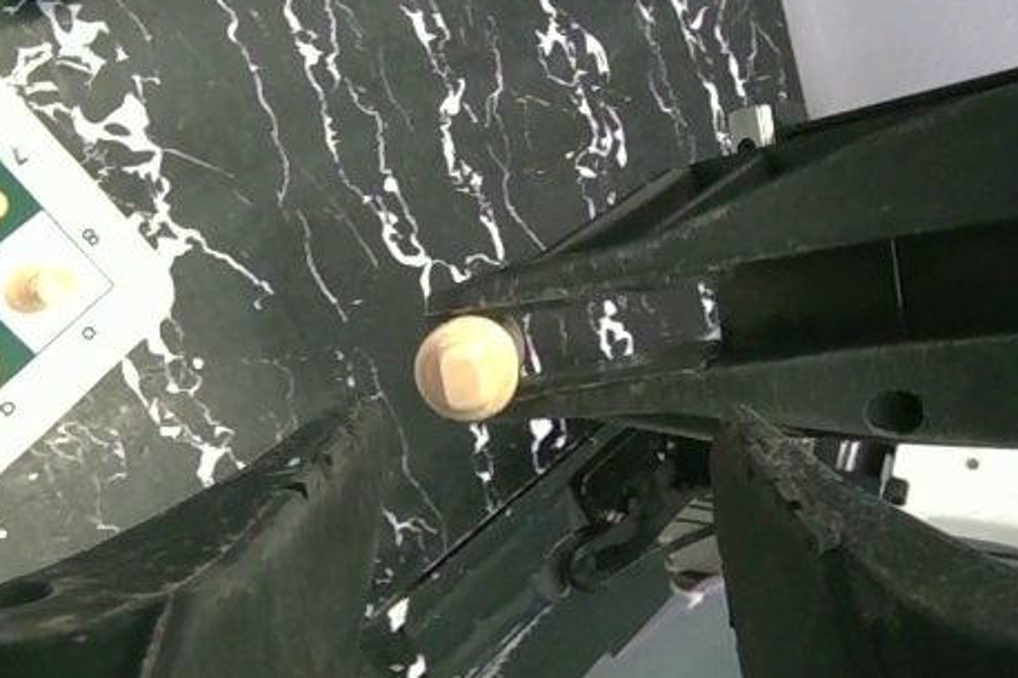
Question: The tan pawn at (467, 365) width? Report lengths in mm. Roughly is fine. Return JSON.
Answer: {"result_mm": 19}

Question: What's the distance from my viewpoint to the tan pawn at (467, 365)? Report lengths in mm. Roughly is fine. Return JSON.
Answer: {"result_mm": 166}

